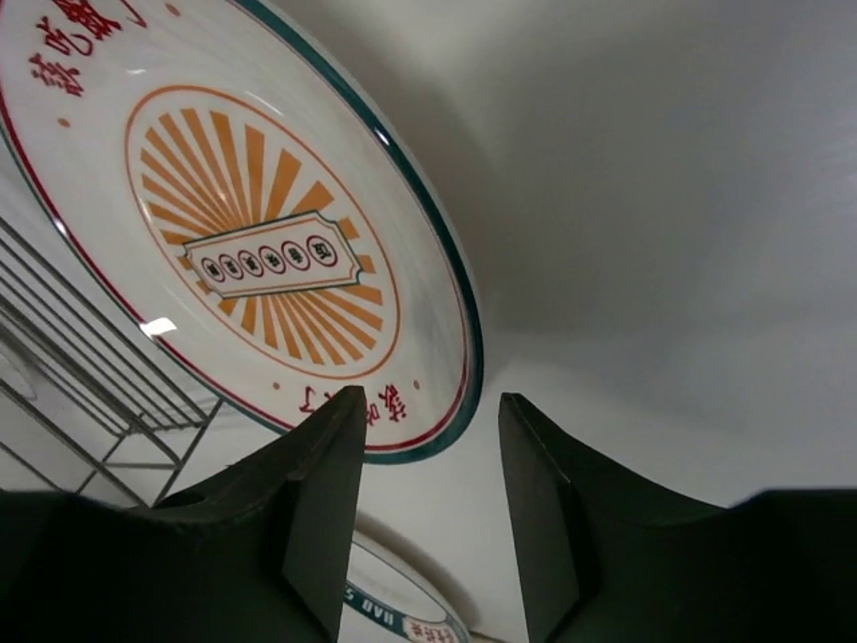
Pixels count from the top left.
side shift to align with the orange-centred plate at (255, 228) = left by 6 centimeters
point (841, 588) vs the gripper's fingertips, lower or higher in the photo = lower
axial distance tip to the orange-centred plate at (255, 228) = 7 centimeters
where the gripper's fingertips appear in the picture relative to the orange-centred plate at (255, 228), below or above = below
